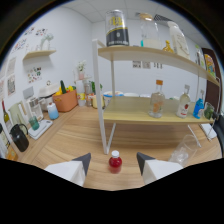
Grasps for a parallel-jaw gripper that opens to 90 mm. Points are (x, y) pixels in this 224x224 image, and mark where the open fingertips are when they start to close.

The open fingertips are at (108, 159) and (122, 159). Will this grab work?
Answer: Yes

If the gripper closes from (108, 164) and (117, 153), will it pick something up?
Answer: No

